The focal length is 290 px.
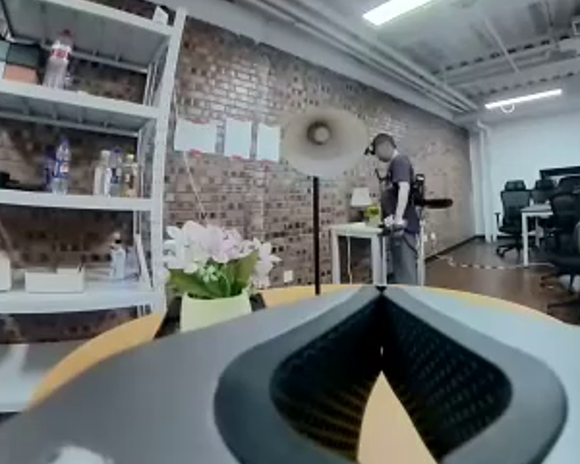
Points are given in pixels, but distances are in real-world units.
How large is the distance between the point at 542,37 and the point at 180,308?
13.879 feet

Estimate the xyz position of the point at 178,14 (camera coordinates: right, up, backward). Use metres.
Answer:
(-0.635, 1.032, -1.234)

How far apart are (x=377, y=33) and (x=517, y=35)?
6.016 ft

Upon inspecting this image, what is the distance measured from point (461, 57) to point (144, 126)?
3763 mm

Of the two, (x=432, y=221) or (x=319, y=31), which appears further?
(x=432, y=221)

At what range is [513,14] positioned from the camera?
1.860 meters

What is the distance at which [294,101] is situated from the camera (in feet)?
8.021

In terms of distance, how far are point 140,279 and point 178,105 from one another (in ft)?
3.741

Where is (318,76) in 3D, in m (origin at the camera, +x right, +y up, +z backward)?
(0.214, 1.486, -2.560)

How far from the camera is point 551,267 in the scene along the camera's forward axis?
2.775 metres

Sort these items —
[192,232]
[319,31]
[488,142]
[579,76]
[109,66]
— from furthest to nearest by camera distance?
[488,142]
[579,76]
[319,31]
[109,66]
[192,232]

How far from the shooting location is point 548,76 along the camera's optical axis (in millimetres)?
3030

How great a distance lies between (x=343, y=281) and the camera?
3016 millimetres

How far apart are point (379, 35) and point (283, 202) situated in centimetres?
200.1

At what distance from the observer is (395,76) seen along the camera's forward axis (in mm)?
3067

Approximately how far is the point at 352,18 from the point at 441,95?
77.49 inches

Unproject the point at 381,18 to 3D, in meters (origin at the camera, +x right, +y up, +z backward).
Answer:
(0.600, 1.536, -1.663)

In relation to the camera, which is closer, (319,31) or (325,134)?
(325,134)

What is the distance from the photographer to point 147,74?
171.4 cm

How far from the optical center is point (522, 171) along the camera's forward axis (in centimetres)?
406.2

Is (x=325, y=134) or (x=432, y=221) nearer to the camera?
(x=325, y=134)

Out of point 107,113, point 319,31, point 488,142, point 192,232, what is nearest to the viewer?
point 192,232

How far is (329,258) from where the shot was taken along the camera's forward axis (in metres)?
2.851
